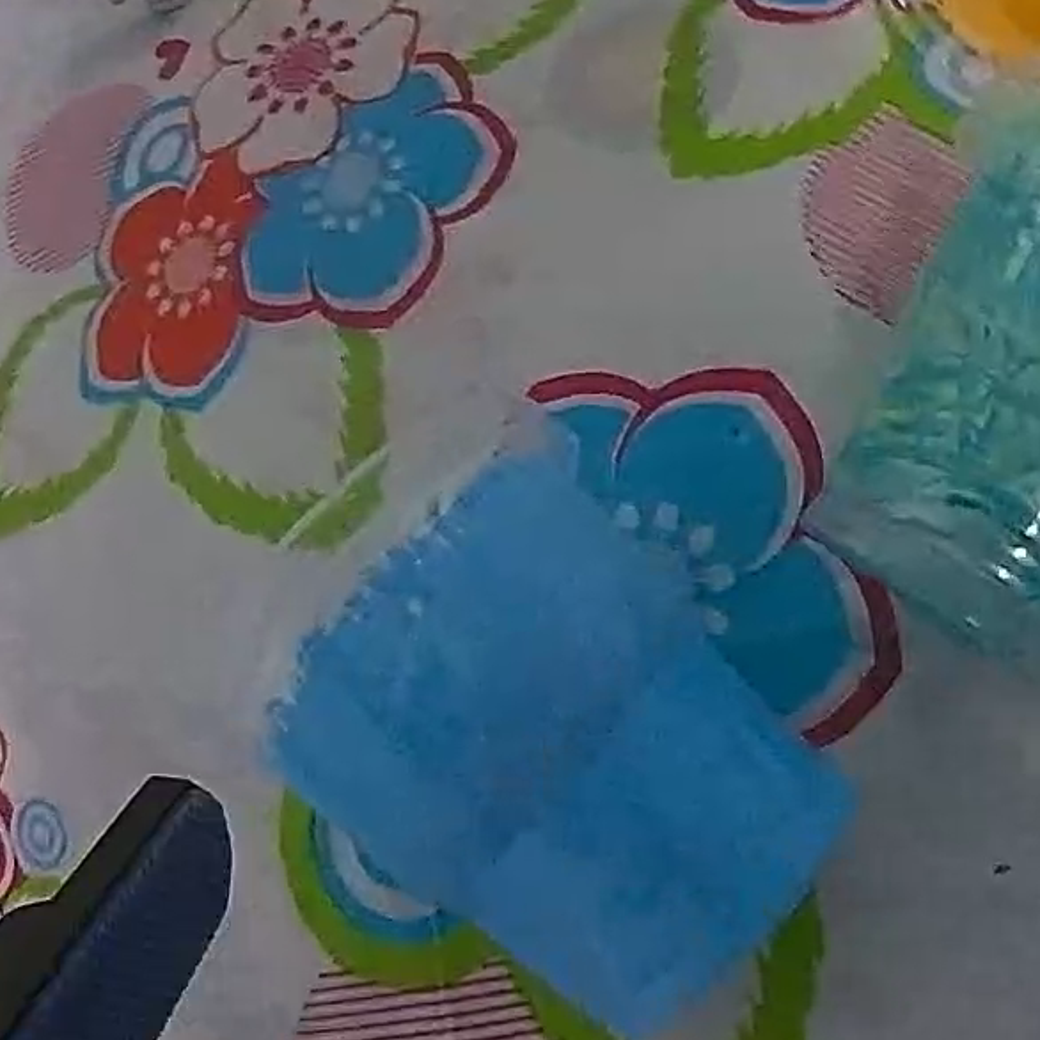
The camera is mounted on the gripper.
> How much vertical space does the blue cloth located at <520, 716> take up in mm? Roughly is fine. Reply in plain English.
It stands 68 mm high.
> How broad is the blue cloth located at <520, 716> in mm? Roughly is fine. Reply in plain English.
That'd be about 71 mm.
